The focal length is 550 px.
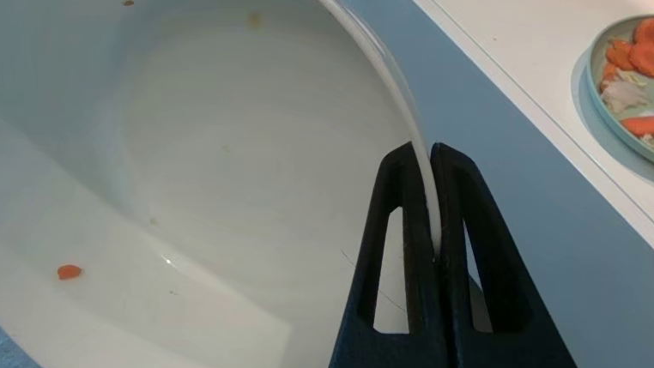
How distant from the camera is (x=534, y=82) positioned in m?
0.495

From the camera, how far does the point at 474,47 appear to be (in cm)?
52.0

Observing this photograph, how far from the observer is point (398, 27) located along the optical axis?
60.4cm

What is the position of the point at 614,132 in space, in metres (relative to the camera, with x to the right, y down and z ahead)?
(0.247, -0.044, 0.453)

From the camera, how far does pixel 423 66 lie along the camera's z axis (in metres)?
0.595

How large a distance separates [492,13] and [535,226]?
0.721ft

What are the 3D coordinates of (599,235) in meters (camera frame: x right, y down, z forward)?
(0.230, 0.044, 0.446)

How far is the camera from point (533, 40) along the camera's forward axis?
0.525 metres

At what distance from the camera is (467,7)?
55.2cm

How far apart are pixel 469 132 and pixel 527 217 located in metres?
0.106

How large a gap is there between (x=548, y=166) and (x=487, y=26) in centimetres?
16.1

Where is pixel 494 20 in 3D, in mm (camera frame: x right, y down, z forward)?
(169, -165, 542)

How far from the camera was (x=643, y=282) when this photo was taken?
1.382ft

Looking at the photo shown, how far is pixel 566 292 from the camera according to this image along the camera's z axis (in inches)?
20.90

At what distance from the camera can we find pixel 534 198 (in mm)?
511
